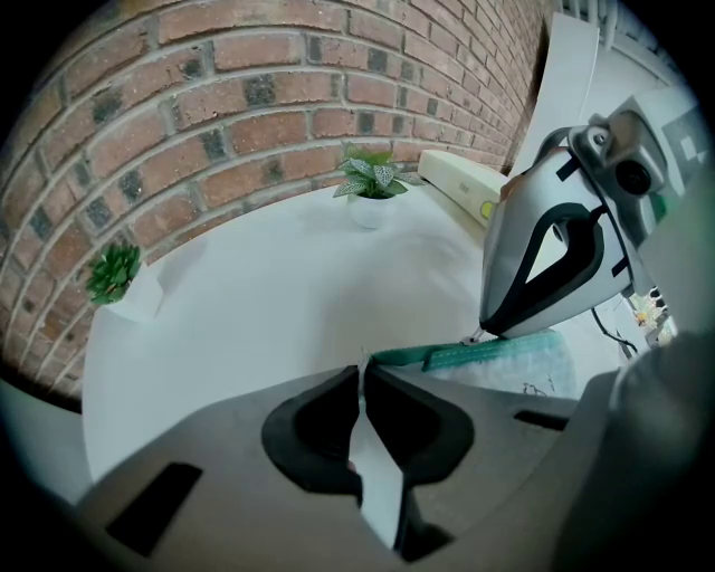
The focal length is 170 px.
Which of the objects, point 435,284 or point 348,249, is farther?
point 348,249

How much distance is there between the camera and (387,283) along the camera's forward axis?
158 mm

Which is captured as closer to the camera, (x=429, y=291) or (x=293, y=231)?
(x=429, y=291)

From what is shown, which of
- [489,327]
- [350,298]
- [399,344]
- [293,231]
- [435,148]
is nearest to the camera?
[489,327]

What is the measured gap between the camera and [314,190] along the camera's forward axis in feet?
0.92

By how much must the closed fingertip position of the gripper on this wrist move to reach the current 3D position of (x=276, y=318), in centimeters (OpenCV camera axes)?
(-7.7, -2.5, 2.1)

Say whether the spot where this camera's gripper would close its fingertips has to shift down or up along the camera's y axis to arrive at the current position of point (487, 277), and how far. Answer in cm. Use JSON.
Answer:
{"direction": "up", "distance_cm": 5.8}

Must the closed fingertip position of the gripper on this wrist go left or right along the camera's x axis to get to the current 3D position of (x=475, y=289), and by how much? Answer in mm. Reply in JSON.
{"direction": "right", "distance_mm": 114}

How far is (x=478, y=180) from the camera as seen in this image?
0.691 feet

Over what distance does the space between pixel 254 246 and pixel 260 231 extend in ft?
0.10

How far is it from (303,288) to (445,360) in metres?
0.13

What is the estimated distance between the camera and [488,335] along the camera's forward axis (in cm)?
12.7

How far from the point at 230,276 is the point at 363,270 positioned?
0.14 meters

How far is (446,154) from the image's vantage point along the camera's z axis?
31.0cm

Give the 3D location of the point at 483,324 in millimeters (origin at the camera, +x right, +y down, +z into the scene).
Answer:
(84, 27, 98)

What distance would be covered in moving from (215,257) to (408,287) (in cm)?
22.9

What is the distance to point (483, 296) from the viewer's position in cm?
9.5

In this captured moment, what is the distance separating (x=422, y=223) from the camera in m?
0.22

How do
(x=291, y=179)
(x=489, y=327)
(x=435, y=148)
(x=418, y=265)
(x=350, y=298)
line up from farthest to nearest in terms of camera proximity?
(x=435, y=148), (x=291, y=179), (x=418, y=265), (x=350, y=298), (x=489, y=327)

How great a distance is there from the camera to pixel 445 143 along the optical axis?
377 millimetres

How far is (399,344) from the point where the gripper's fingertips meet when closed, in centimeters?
2.8

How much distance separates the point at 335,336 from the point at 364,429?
0.07 metres

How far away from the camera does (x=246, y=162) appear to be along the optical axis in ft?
0.59

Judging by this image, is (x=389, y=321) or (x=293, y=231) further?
(x=293, y=231)

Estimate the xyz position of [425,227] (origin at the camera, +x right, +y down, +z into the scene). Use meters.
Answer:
(0.092, -0.080, 0.219)

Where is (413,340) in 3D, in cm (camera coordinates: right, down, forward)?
(4.3, 4.4, 12.6)

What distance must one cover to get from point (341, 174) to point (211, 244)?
0.822 ft
